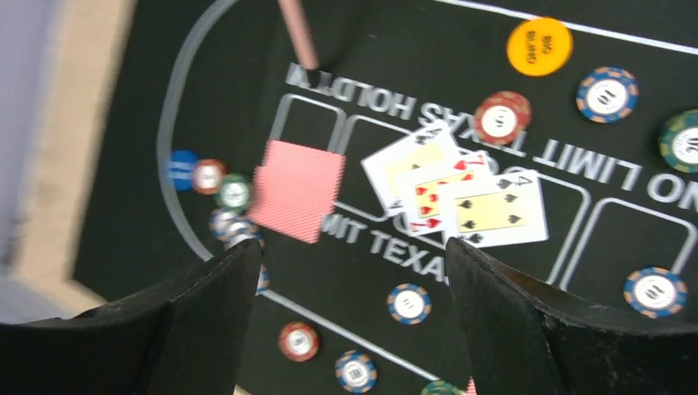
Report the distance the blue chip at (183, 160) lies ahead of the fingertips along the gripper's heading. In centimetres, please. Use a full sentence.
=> Moving straight along its axis, the tool tip reaches the level of the blue chip at (183, 160) after 24.7 cm.
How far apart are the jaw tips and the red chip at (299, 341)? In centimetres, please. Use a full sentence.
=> The separation between the fingertips and the red chip at (299, 341) measures 26.8 cm.
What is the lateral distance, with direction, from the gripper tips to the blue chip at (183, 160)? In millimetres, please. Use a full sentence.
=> To line the gripper up with the blue chip at (183, 160), it needs to move 204 mm left.
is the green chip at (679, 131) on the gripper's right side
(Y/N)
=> Y
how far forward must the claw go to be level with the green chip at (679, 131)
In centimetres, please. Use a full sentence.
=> Measured along the approach axis, the fingertips are short of the green chip at (679, 131) by 13.6 cm.
